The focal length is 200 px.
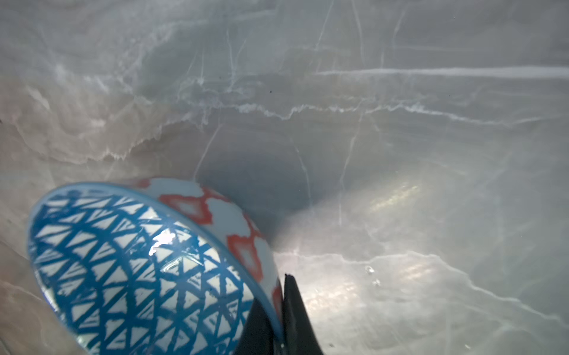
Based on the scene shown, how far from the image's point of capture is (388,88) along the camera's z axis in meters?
0.101

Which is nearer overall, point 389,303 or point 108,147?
point 389,303

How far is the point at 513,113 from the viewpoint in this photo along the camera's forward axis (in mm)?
92

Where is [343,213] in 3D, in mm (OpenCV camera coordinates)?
(38, 23, 117)

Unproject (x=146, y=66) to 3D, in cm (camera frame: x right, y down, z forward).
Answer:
(-8.5, -6.4, 12.9)

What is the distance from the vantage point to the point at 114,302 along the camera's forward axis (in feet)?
0.375

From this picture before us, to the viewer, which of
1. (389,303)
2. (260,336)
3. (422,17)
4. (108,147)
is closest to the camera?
(260,336)

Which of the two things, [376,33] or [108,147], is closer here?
[376,33]

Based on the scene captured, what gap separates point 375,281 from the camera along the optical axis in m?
0.119

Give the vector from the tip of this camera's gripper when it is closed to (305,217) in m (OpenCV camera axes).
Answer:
(0.018, -0.025, 0.028)

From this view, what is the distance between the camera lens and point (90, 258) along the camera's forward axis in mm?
106

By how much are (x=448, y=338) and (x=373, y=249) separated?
0.065 m

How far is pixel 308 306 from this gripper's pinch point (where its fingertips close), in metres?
0.055

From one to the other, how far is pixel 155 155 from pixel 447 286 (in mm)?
194

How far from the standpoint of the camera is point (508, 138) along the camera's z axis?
9.4 centimetres

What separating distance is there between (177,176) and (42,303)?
214mm

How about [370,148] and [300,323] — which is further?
[370,148]

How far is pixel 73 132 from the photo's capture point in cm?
15.2

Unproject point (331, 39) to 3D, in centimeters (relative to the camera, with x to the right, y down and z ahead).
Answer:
(2.8, -6.4, 10.3)

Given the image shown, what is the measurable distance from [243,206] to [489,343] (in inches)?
6.19

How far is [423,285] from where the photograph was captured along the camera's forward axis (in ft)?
0.373

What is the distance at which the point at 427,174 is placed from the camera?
104 millimetres

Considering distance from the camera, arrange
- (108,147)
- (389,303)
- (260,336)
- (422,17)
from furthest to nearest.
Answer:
(108,147) > (389,303) > (422,17) > (260,336)

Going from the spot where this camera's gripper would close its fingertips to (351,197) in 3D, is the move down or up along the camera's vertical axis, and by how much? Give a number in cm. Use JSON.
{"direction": "up", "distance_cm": 3.7}

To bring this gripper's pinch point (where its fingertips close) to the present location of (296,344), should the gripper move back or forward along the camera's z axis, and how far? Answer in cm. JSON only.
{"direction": "back", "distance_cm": 3.6}

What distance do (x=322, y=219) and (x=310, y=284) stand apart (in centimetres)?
4.3

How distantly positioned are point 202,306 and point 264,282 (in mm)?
86
